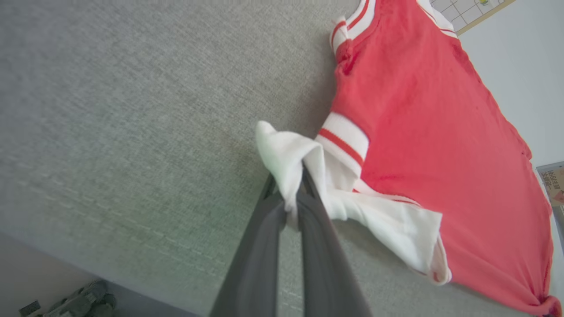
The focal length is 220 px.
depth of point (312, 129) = 0.152 m
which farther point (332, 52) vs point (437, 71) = point (437, 71)
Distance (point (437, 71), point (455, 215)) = 0.160 m
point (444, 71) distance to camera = 0.250 m
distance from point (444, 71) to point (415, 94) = 0.081 m
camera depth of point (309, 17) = 0.167 m
